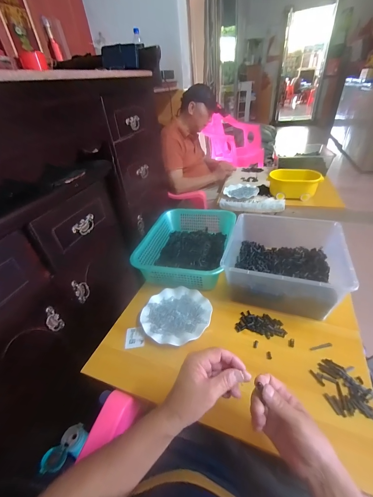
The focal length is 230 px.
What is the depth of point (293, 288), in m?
0.612
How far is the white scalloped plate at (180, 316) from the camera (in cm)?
63.0
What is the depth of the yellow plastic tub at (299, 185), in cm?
114.4
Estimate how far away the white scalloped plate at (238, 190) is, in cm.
125.3
